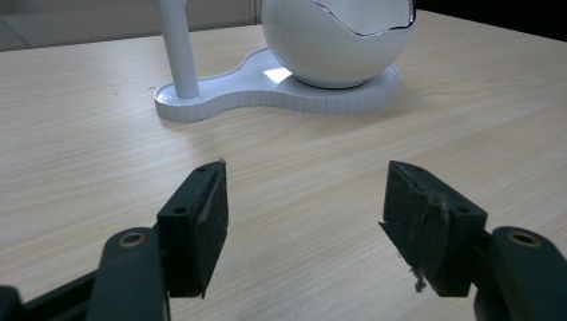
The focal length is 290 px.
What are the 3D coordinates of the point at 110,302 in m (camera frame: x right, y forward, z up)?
(-0.029, 0.049, -0.024)

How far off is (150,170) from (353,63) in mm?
169

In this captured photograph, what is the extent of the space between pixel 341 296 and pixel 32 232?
0.492 ft

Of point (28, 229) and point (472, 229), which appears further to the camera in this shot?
point (28, 229)

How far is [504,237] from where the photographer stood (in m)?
0.063

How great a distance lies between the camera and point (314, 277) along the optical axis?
0.128 m

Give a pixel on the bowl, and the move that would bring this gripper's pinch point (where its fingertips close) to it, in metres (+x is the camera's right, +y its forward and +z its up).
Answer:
(334, 40), offset (0.029, 0.101, 0.095)

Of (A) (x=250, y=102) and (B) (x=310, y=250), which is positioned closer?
(B) (x=310, y=250)

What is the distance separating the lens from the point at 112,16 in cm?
127.4

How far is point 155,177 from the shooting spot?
17.8cm

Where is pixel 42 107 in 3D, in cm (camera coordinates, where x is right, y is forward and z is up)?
(-20.5, 24.5, 4.5)

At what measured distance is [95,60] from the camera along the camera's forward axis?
0.349 meters

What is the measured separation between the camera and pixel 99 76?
12.14 inches

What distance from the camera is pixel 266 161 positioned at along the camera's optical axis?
0.644 feet

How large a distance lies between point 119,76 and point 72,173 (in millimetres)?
172

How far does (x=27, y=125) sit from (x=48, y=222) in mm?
123

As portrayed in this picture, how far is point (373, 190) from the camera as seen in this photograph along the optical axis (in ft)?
0.579

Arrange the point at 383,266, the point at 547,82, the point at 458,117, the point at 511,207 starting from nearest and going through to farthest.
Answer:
the point at 383,266 < the point at 511,207 < the point at 458,117 < the point at 547,82
